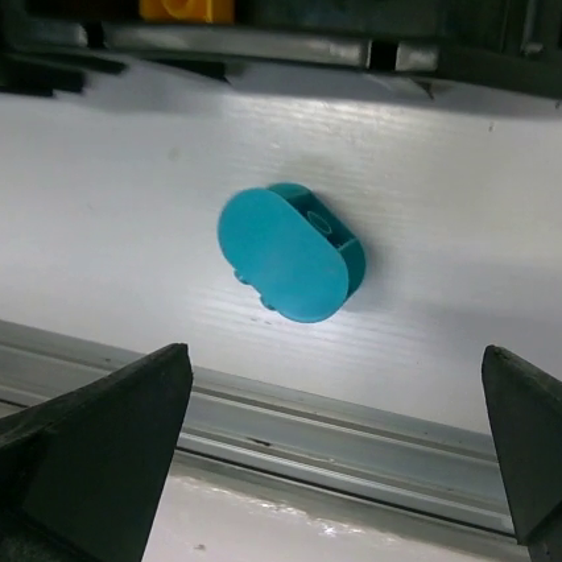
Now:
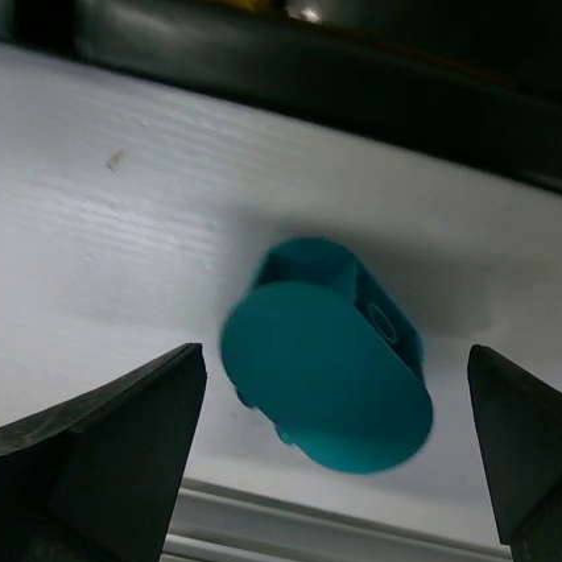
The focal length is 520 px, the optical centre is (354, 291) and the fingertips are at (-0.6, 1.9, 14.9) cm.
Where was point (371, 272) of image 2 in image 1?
[321, 200]
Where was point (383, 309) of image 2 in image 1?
[324, 218]
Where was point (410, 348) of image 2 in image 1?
[344, 241]
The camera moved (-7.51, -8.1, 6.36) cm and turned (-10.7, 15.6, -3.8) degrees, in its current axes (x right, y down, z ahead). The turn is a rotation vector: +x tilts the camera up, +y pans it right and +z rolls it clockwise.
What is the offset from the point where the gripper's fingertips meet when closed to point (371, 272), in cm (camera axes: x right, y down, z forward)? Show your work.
Match in image 1: (321, 200)
Lens distortion: small
Without the rotation = (321, 200) rotated by (10.7, -15.6, 3.8) degrees = (177, 79)
Disparity in x = 177 - 371 = -194 px
Pixels from centre = 177 - 354 = -177 px
Depth = (focal length × move right - pixels from centre × move ahead) / disparity = (520 × (-7.51) - (-177) × 6.36) / (-194) = (-3905.2 - (-1125.72)) / (-194) = -2779.48 / (-194) = 14.3 cm
Right of the camera = (x - centre x) × depth / focal length = (371 - 354) × 14.3 / 520 = 0.5 cm
Down from the camera = (y - centre y) × depth / focal length = (272 - 291) × 14.3 / 520 = -0.5 cm
From the fingertips = (right, down, depth) - fingertips = (0.5, -0.5, 14.3) - (-0.6, 1.9, 14.9) = (1.1, -2.4, -0.6) cm
Between the fingers? no
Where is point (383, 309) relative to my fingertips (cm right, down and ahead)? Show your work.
Match in image 1: (324, 218)
Lens distortion: small
Without the rotation = (324, 218) rotated by (10.7, -15.6, 3.8) degrees = (180, 100)
Disparity in y = 100 - 309 = -209 px
Pixels from centre = 100 - 291 = -191 px
Depth = (focal length × move down - pixels from centre × move ahead) / disparity = (520 × (-8.1) - (-191) × 6.36) / (-209) = (-4212 - (-1214.76)) / (-209) = -2997.24 / (-209) = 14.3 cm
Right of the camera = (x - centre x) × depth / focal length = (383 - 354) × 14.3 / 520 = 0.8 cm
Down from the camera = (y - centre y) × depth / focal length = (309 - 291) × 14.3 / 520 = 0.5 cm
From the fingertips = (right, down, depth) - fingertips = (0.8, 0.5, 14.3) - (-0.6, 1.9, 14.9) = (1.4, -1.4, -0.6) cm
Between the fingers? maybe
